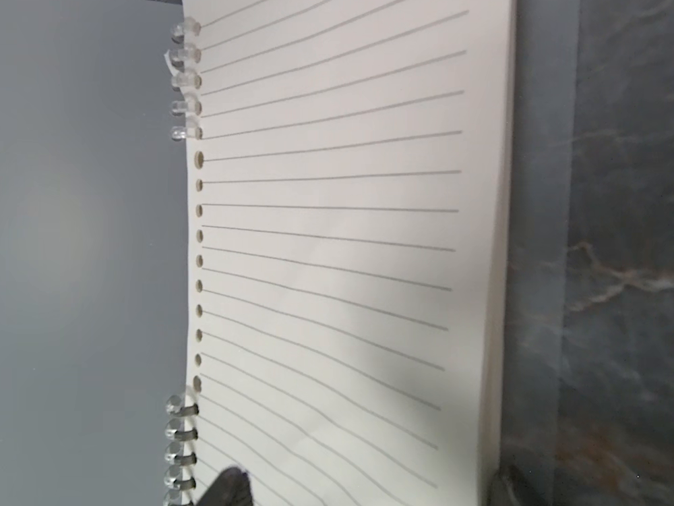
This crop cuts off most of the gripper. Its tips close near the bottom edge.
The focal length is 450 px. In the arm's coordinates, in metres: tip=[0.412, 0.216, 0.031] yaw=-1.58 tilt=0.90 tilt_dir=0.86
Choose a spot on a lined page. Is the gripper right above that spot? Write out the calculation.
Lined page: at (350, 155)
Spot straight below the gripper: (419, 465)
Offset right in the image ≈ -0.021 m
Offset up in the image ≈ 0.072 m
Image right, in the arm's axes = (cos(yaw), sin(yaw)) = (cos(-1.58), sin(-1.58)) = (-0.009, -1.000)
Image up, in the arm's axes = (-sin(yaw), cos(yaw)) = (1.000, -0.009)
Move = offset right × image right + offset up × image up = -0.021 × (-0.009, -1.000) + 0.072 × (1.000, -0.009) = (0.072, 0.020) m
New position = tip + move = (0.412, 0.216) + (0.072, 0.020) = (0.484, 0.236) m
Distance to move = √(0.072² + 0.020²) = 0.075 m
Lined up (within 0.02 m)? 0.075 ≥ 0.02, so no
